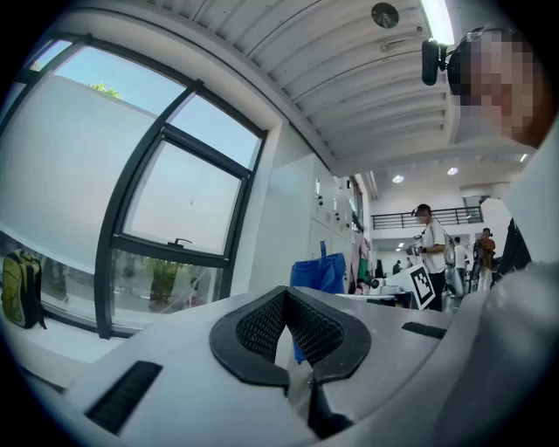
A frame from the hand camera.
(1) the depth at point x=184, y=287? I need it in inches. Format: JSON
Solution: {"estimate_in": 33.6}
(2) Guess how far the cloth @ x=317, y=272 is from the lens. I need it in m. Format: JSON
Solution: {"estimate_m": 0.166}
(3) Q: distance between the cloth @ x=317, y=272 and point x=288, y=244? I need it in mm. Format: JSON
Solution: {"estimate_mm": 574}
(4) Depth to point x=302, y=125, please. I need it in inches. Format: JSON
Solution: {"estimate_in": 55.0}
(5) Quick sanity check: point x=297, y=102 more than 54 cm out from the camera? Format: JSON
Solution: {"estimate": true}
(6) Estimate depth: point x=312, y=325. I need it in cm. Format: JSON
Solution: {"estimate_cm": 7.2}
